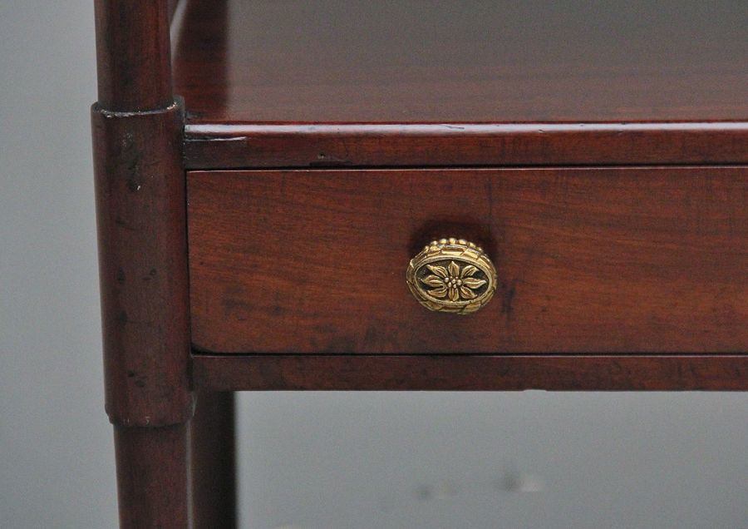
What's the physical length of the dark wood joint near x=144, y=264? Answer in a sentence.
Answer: The actual length of the dark wood joint near x=144, y=264 is close to 11.0 centimeters.
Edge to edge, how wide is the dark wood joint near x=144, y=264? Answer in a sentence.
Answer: In reality, the dark wood joint near x=144, y=264 is 3.0 centimeters wide.
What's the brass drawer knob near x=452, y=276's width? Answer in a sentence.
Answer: To fit around the brass drawer knob near x=452, y=276, the fingers should spread 3.1 centimeters.
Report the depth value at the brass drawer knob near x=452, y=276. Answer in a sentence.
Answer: From the viewpoint of this photo, the brass drawer knob near x=452, y=276 is 63.5 centimeters away.
